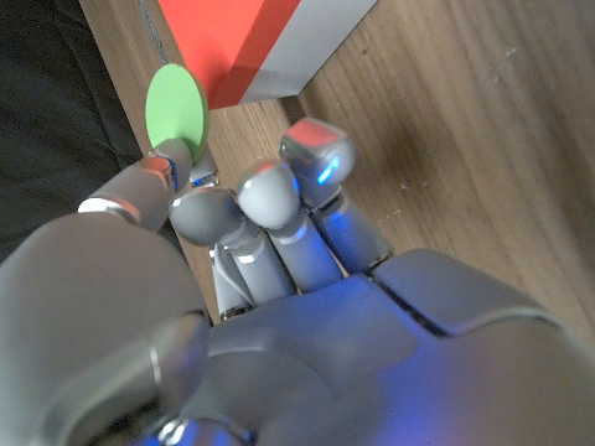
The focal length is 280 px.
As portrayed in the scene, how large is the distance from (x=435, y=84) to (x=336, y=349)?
15.0 centimetres

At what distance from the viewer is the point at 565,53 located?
0.432 feet

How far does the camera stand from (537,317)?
67 millimetres

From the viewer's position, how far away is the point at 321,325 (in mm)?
70

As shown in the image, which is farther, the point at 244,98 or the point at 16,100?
the point at 16,100

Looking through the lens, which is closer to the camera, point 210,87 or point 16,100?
point 210,87

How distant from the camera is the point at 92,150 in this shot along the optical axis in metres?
0.502

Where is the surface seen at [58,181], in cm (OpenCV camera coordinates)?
(-45.5, -7.4, 46.0)

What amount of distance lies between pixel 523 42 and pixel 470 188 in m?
0.061

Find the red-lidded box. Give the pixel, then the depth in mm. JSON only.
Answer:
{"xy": [247, 43], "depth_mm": 136}

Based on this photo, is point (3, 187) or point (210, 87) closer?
point (210, 87)

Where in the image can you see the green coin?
(174,104)

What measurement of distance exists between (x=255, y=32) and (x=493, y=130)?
0.123m

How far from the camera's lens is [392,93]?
0.583 ft

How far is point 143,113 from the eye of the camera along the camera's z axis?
1.545 feet

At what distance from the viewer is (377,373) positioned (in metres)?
0.059

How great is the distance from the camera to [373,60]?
179 mm

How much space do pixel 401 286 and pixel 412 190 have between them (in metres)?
0.121

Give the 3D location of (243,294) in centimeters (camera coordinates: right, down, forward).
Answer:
(-2.0, 2.4, 10.0)
